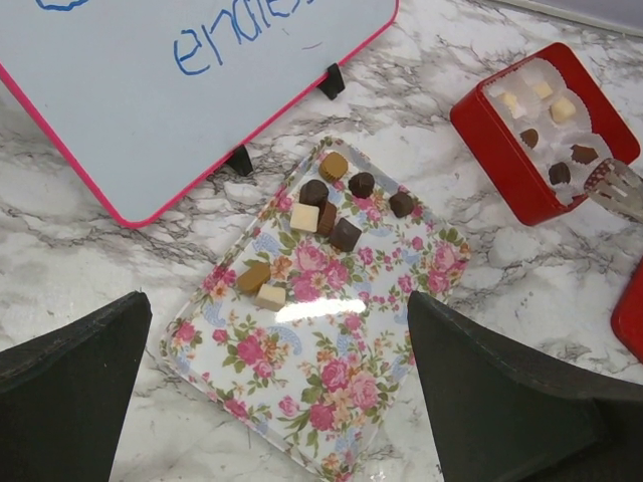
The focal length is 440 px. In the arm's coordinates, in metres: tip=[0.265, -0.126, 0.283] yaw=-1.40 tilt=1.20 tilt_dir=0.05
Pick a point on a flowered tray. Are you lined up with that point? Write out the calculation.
Flowered tray: at (301, 367)
Going straight down, the gripper lands at: (203, 353)
Error right in the image ≈ 0.092 m
Error up in the image ≈ -0.012 m
Image right, in the arm's axes = (cos(yaw), sin(yaw)) = (cos(-1.40), sin(-1.40)) = (0.170, -0.985)
Image up, in the arm's axes = (-sin(yaw), cos(yaw)) = (0.985, 0.170)
Move = error right × image right + error up × image up = 0.092 × (0.170, -0.985) + (-0.012) × (0.985, 0.170) = (0.004, -0.093) m
Target = tip + move = (0.265, -0.126) + (0.004, -0.093) = (0.269, -0.219) m
Length of the move = √(0.004² + (-0.093)²) = 0.093 m
Lined up (within 0.02 m)? 0.093 ≥ 0.02, so no
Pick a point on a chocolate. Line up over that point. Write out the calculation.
Chocolate: at (361, 185)
Going straight down, the gripper lands at: (203, 353)
Error right in the image ≈ 0.153 m
Error up in the image ≈ 0.177 m
Image right, in the arm's axes = (cos(yaw), sin(yaw)) = (cos(-1.40), sin(-1.40)) = (0.170, -0.985)
Image up, in the arm's axes = (-sin(yaw), cos(yaw)) = (0.985, 0.170)
Move = error right × image right + error up × image up = 0.153 × (0.170, -0.985) + 0.177 × (0.985, 0.170) = (0.200, -0.121) m
Target = tip + move = (0.265, -0.126) + (0.200, -0.121) = (0.465, -0.247) m
Length of the move = √(0.200² + (-0.121)²) = 0.234 m
Lined up before the move (within 0.02 m)? 0.234 ≥ 0.02, so no
